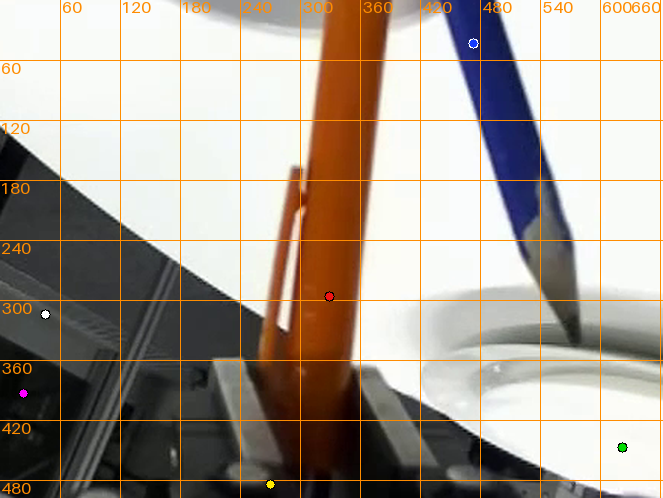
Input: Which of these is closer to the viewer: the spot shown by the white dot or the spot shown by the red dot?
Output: The spot shown by the red dot
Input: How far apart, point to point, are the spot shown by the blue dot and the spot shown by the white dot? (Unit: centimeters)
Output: 353.4 cm
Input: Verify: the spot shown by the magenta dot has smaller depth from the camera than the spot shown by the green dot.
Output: No
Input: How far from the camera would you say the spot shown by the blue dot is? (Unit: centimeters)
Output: 15.3 cm
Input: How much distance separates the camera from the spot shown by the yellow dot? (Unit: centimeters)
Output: 12.5 cm
